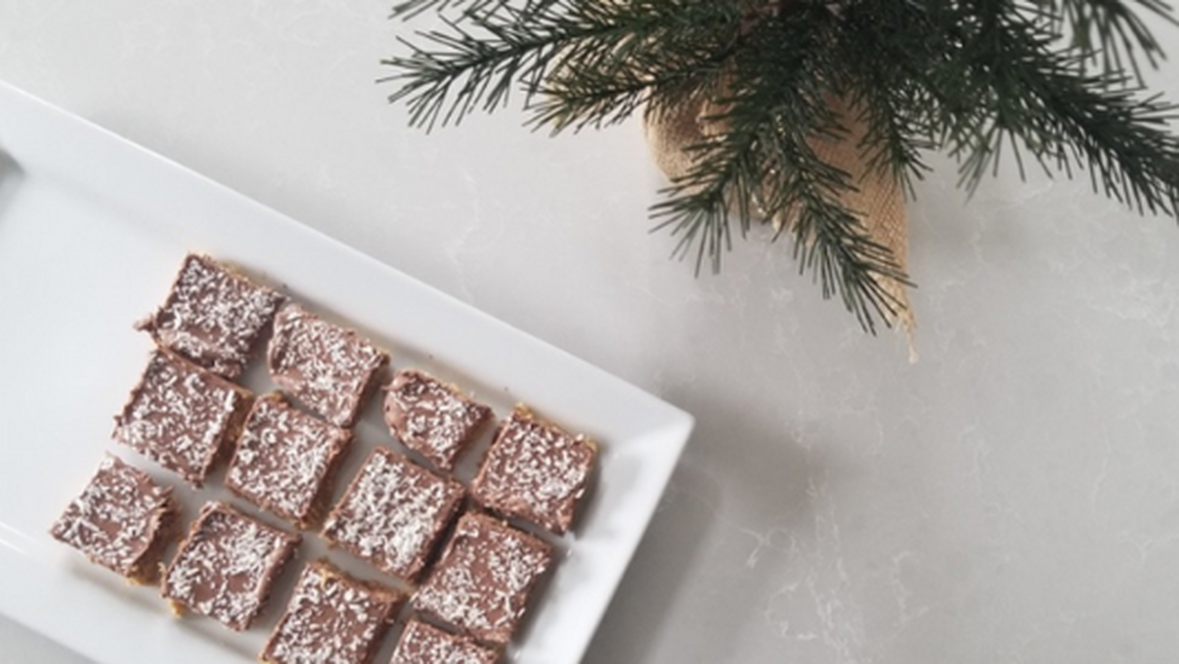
Q: Not the length, the width: how wide is the dessert square seen at 213,315 (cm)? Return JSON.
A: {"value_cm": 3.9}
